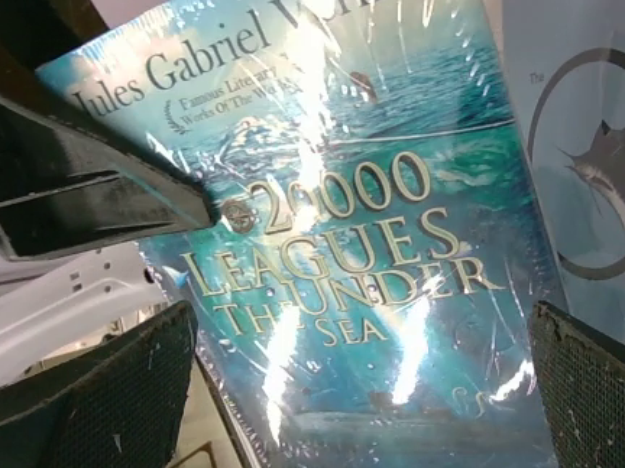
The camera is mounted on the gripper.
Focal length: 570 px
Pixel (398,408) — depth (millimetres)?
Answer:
About 205mm.
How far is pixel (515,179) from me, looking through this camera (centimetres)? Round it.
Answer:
About 14cm.
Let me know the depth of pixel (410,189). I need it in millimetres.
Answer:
About 161mm.
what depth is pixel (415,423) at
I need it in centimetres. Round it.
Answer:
About 21cm.
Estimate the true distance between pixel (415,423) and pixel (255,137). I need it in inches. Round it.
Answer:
About 5in.
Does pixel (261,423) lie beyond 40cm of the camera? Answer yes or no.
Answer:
No.
